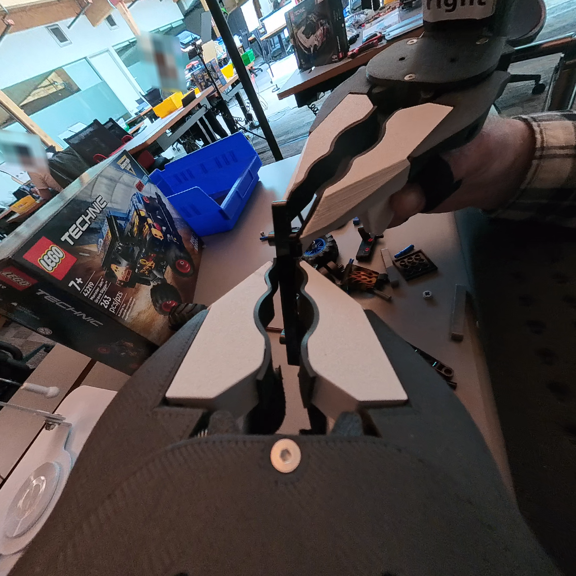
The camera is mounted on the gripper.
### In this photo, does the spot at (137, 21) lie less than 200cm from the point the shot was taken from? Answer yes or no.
no

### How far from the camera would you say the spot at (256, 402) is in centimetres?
7.3cm

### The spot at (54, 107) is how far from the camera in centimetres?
479.8cm

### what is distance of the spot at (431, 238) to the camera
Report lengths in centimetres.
27.3cm

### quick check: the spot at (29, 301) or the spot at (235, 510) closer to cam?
the spot at (235, 510)

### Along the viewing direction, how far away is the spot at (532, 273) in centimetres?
18.7cm

